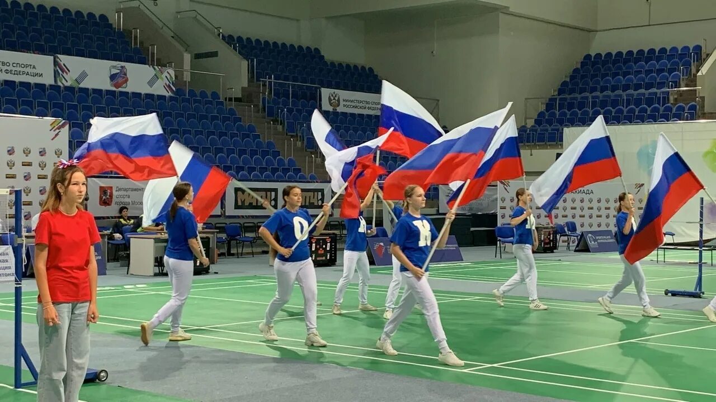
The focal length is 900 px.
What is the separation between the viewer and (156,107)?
31.2 metres

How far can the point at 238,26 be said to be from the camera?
131ft

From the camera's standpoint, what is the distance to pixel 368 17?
42.3 metres

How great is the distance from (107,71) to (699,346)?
23.9 meters

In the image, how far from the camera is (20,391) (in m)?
8.88

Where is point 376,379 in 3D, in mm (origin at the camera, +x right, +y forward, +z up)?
(198, 9531, -1894)

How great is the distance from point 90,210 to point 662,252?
21.2 m

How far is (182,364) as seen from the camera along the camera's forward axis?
10492 mm

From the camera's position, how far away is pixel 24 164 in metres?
21.5

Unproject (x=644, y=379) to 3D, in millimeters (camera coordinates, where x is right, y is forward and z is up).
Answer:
(3078, 9703, -1928)

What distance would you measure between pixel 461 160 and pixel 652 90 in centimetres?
2805

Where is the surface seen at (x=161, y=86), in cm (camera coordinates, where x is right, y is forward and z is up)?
(-707, 3244, 411)

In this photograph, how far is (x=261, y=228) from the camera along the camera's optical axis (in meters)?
11.6

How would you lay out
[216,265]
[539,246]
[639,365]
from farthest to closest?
[539,246] > [216,265] > [639,365]

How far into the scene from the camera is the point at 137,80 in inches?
1248

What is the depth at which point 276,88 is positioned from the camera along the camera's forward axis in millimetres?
37844

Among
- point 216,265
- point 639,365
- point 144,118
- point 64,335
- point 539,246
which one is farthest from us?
point 539,246

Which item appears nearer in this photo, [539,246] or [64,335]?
[64,335]

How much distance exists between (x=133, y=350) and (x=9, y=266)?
10.3 ft

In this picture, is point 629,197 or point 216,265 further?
point 216,265

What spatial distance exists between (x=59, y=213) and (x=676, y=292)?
14.2 metres

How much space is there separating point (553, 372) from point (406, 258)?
2.09 meters

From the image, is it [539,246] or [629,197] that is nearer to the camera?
[629,197]
